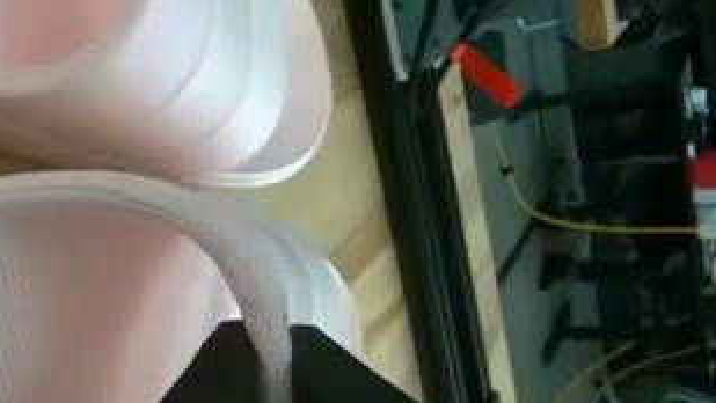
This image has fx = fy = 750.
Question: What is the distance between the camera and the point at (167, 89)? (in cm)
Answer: 13.0

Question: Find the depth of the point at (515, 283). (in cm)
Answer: 367.9

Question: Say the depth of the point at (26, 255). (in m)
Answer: 0.134

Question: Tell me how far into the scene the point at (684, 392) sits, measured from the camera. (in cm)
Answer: 464.3

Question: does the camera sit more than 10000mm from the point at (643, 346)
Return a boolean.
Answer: False

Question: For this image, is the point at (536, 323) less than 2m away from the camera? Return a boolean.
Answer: False

